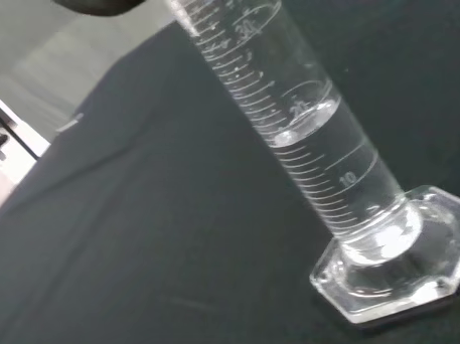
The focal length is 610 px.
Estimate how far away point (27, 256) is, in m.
0.50
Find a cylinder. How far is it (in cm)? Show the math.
Position in the image: (248, 39)
Edge pixels: (264, 140), (336, 90)
Apparent size = sqrt((336 - 264)**2 + (140 - 90)**2) = 88 px
True size ~ 2.6 cm
Depth = focal length * true size / apparent size = 610 * 2.6 / 88 = 18.0 cm
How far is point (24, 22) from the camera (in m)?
2.04
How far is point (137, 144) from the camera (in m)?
0.52
